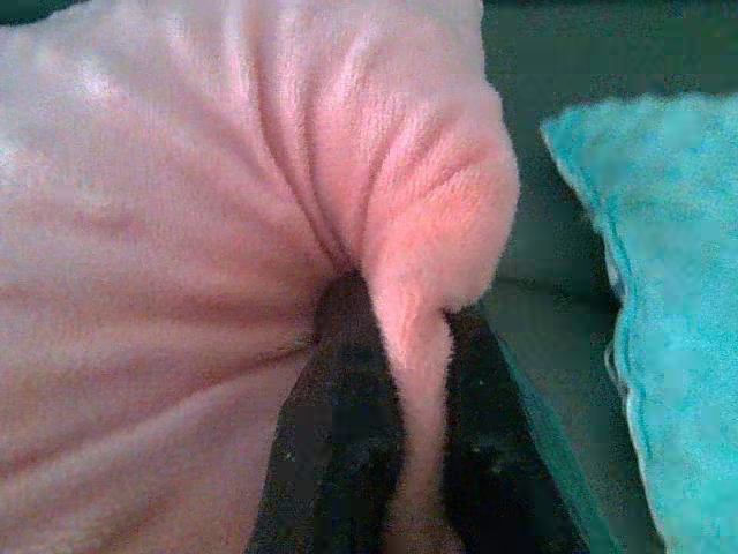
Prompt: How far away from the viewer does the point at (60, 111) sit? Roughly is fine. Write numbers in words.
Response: Four inches

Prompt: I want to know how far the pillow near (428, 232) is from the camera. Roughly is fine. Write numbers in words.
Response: Three inches

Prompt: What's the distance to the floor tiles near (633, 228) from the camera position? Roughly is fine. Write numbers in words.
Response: Not in this picture

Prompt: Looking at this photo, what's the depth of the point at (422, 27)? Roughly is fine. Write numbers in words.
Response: Four inches

